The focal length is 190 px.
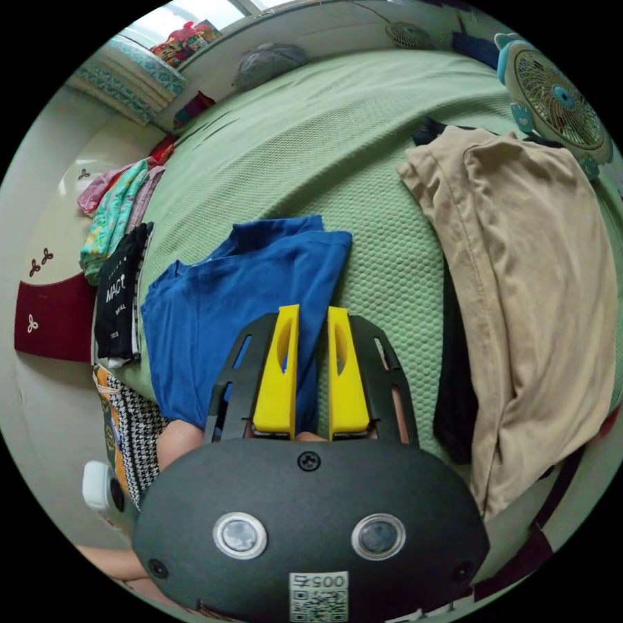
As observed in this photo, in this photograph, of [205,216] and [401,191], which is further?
[205,216]

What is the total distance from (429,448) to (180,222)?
55.0cm

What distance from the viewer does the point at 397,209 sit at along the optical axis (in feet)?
0.556

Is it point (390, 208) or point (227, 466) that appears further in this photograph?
point (390, 208)

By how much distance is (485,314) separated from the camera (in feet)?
0.315

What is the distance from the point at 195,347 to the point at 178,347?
5.0cm

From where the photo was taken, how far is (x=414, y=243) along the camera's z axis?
0.160 meters

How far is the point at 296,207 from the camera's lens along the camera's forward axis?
219 mm

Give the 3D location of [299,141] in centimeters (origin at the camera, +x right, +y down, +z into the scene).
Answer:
(-2.3, -28.9, 25.3)

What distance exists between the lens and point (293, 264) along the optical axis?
203 millimetres

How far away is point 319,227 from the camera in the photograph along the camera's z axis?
0.200 m

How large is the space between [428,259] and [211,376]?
287 millimetres

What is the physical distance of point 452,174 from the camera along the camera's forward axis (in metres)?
0.104

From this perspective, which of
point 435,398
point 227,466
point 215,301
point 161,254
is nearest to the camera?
point 227,466

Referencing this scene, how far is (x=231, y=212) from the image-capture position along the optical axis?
0.282 meters

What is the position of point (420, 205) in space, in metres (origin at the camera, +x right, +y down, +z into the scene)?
(0.109, -0.109, 0.159)

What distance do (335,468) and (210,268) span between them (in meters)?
0.276

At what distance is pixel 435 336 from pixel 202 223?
399 millimetres

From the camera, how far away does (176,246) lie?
1.098 feet

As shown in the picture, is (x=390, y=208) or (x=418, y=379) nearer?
(x=418, y=379)

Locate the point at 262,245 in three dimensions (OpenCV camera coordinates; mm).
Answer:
(-62, -82, 228)

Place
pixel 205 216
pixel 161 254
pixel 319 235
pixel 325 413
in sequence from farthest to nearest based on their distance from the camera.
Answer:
1. pixel 161 254
2. pixel 205 216
3. pixel 319 235
4. pixel 325 413

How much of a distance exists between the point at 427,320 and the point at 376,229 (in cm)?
10.2
